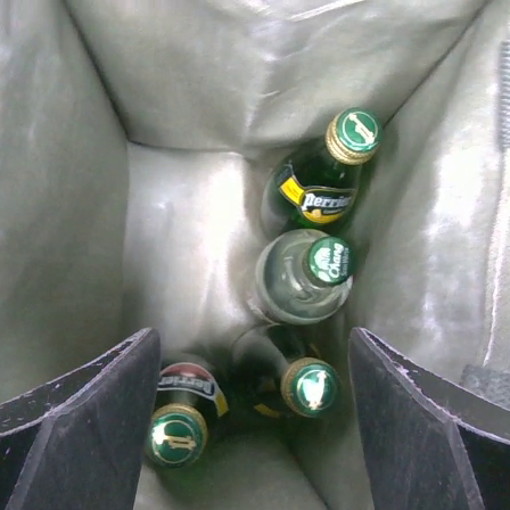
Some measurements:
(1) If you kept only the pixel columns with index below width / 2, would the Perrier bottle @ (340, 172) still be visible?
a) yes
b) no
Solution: b
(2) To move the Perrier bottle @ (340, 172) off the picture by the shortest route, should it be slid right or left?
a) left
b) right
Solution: b
